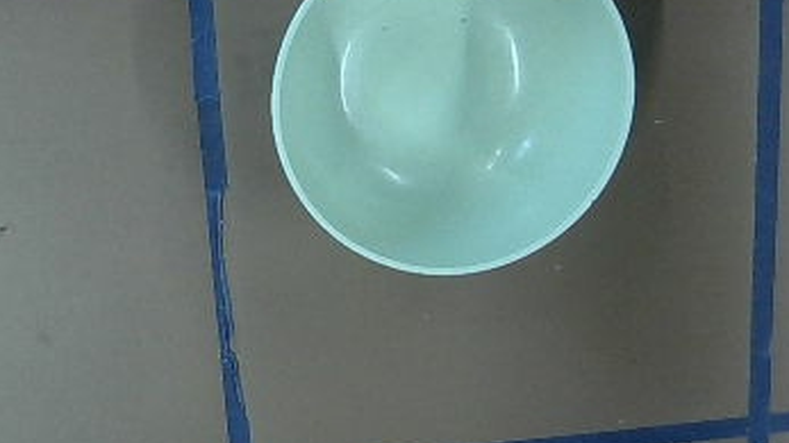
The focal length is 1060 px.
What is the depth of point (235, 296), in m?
0.469
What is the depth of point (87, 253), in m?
0.462
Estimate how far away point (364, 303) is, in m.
0.472
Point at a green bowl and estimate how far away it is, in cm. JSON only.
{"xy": [455, 78], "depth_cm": 44.6}
